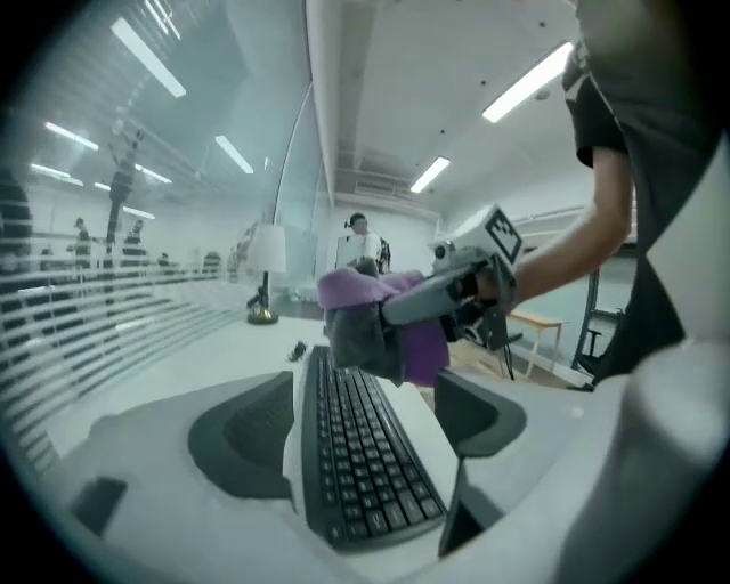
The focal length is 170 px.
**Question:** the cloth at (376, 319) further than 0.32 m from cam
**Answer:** Nope

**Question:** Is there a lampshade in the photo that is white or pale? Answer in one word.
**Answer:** Yes

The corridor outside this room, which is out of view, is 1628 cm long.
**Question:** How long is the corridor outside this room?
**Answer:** The corridor is 1628 cm long.

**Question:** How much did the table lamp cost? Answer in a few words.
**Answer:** Can't tell from the photo.

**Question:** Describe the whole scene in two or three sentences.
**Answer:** A wide fisheye view shows a white desk with a black keyboard and a table lamp, beside a glass wall with blinds. On the right, a person in dark clothing reaches in with a hand-held gripper device near a purple and grey cloth. Behind them is a bright room with ceiling lights, a wooden table and another person.

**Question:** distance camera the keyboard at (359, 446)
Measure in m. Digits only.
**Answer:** 0.181

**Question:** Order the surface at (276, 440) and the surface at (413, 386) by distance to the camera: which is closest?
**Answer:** surface at (276, 440)

